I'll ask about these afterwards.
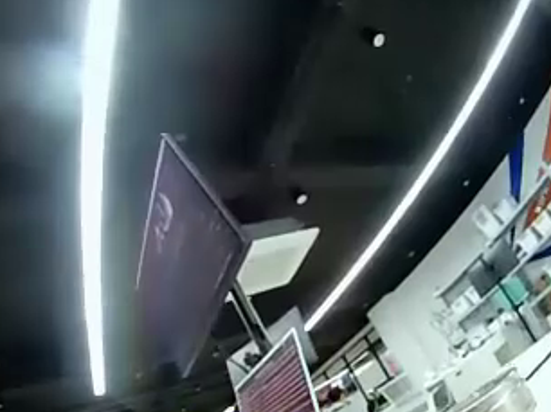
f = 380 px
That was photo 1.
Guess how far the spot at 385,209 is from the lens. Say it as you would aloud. four hundred eighteen centimetres
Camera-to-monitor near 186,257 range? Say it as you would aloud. eighty-five centimetres
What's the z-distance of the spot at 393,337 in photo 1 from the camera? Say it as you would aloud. five hundred centimetres
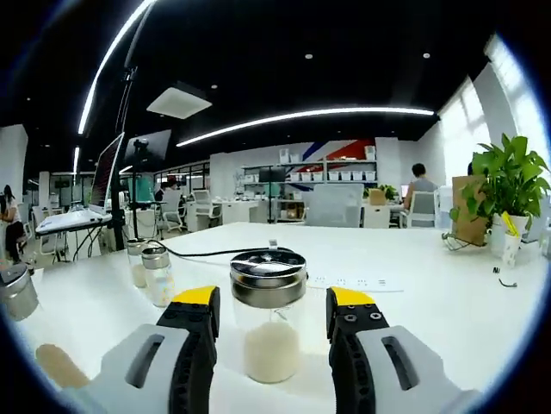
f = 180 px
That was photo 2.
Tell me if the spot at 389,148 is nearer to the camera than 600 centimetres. yes
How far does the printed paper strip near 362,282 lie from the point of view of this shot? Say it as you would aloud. thirty centimetres
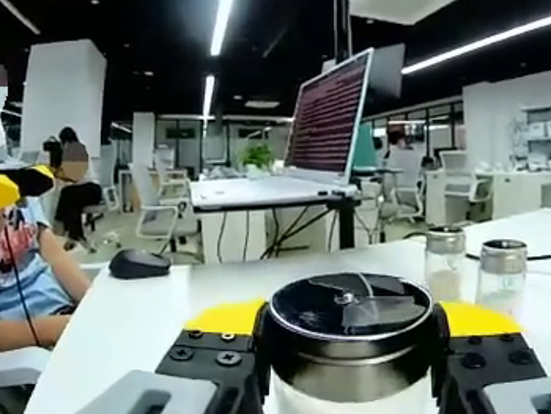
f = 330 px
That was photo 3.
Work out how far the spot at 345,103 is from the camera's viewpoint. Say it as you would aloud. fifty-seven centimetres
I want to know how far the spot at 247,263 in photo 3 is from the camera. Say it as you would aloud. fifty-six centimetres
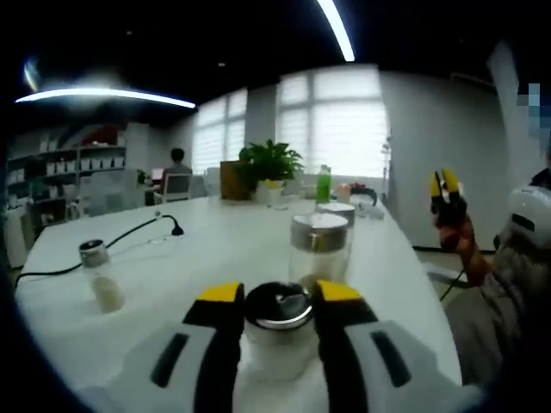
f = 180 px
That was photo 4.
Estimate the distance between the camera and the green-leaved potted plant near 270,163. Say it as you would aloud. ninety-nine centimetres
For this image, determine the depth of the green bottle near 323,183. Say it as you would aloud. eighty centimetres
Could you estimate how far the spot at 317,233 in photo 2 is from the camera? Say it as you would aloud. seventy-seven centimetres
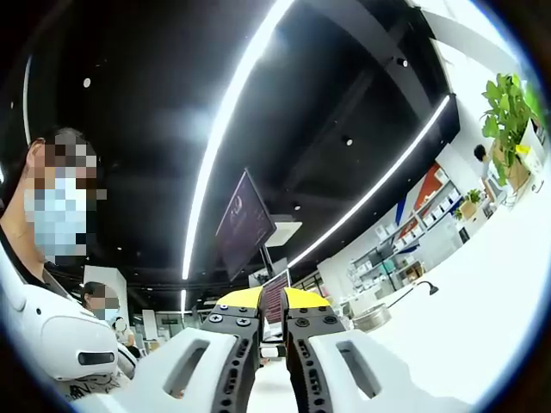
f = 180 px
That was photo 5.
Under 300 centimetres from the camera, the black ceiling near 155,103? yes
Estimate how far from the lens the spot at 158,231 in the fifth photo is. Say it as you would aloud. two hundred eighty-two centimetres
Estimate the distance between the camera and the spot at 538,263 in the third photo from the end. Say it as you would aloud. forty centimetres
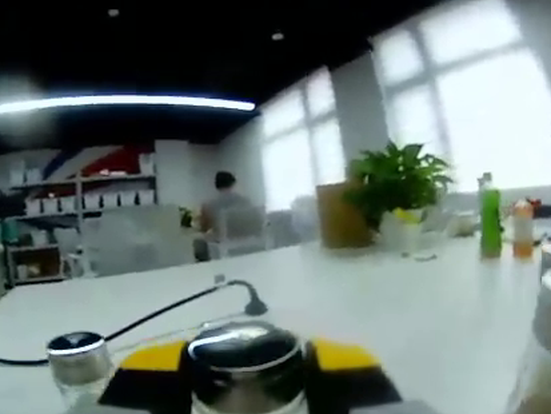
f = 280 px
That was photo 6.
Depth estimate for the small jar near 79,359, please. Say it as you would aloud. eleven centimetres
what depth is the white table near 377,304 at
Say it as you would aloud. forty-one centimetres
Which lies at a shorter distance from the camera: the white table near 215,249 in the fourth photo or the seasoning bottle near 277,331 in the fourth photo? the seasoning bottle
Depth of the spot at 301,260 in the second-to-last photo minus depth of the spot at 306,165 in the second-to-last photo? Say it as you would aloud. two hundred thirty-seven centimetres
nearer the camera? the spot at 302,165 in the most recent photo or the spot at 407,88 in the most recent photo the spot at 407,88 in the most recent photo
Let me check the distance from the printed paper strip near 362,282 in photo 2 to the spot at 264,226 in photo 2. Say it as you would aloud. seventy centimetres
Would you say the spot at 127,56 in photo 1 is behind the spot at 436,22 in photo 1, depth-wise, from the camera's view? no
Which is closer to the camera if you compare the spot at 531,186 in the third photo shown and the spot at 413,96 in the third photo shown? the spot at 531,186 in the third photo shown
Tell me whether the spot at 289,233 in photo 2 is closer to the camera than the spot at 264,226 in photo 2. yes
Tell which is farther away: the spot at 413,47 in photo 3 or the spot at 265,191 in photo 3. the spot at 413,47 in photo 3
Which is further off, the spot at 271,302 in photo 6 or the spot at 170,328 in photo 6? the spot at 271,302 in photo 6
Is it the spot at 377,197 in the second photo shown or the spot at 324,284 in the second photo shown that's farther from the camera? the spot at 377,197 in the second photo shown
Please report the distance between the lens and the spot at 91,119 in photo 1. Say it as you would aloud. one hundred sixty-seven centimetres
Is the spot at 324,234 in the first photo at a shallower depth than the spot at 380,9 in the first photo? no
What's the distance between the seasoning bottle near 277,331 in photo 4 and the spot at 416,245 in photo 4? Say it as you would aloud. two hundred sixty-four centimetres
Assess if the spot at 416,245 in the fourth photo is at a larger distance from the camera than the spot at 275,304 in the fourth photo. yes
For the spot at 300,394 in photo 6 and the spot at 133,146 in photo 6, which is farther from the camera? the spot at 133,146 in photo 6
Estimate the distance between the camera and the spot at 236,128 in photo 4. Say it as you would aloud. three hundred twenty-one centimetres
